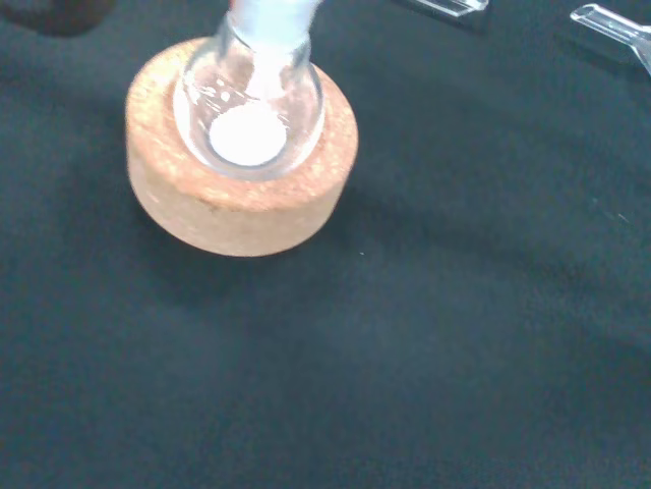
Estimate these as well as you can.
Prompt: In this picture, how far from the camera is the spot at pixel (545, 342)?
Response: 23.2 cm

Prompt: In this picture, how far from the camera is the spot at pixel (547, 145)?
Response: 28.9 cm

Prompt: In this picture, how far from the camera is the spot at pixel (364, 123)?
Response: 26.7 cm

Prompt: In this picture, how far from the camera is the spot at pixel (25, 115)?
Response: 22.5 cm

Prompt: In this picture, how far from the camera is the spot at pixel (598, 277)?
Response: 25.5 cm

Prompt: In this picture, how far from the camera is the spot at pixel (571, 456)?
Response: 21.1 cm

